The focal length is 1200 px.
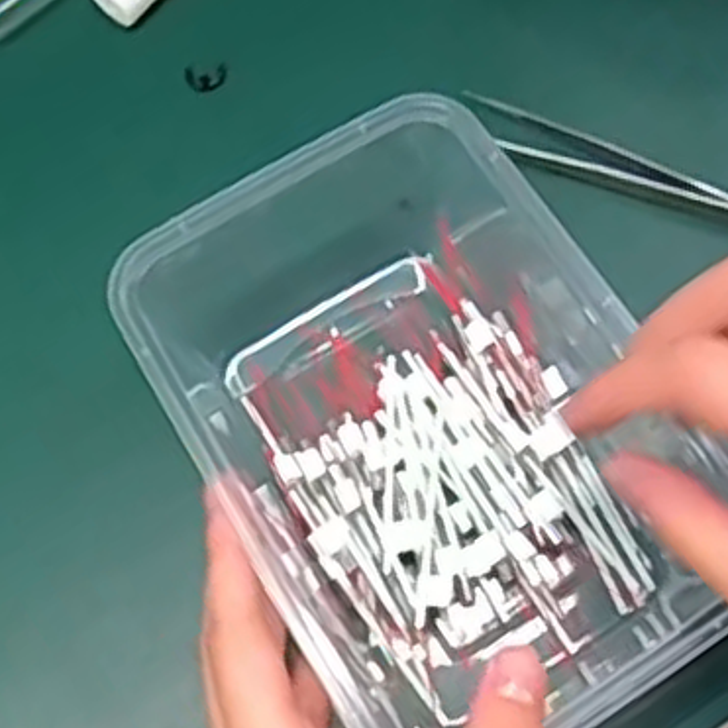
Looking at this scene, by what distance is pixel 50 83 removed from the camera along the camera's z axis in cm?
43.2

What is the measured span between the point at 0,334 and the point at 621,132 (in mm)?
233

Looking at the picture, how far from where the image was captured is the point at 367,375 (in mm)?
372

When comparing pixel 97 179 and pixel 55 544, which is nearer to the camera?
pixel 55 544

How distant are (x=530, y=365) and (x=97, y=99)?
18.7 cm

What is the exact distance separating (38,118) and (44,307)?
72mm

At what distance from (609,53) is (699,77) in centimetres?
3.6

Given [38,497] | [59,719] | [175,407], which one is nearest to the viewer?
[175,407]

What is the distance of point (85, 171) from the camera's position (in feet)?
1.387

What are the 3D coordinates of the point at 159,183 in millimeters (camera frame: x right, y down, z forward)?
(-72, -64, 421)

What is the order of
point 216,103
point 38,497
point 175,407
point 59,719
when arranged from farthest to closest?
1. point 216,103
2. point 38,497
3. point 59,719
4. point 175,407

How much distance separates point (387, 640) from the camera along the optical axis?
34.6cm

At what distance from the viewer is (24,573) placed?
37.5cm

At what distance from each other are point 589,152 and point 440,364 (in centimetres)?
9.2

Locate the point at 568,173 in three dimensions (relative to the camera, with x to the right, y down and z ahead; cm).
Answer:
(6.8, -6.4, 39.7)

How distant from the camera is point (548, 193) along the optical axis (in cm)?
39.8

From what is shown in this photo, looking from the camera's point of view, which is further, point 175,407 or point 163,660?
point 163,660

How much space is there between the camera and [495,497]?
0.353 meters

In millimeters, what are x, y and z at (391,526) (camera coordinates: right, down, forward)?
(8, 47, 354)

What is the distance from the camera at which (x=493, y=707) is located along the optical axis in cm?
27.4

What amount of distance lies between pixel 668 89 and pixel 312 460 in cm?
20.0

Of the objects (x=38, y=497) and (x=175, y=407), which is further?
(x=38, y=497)

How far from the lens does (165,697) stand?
351 millimetres
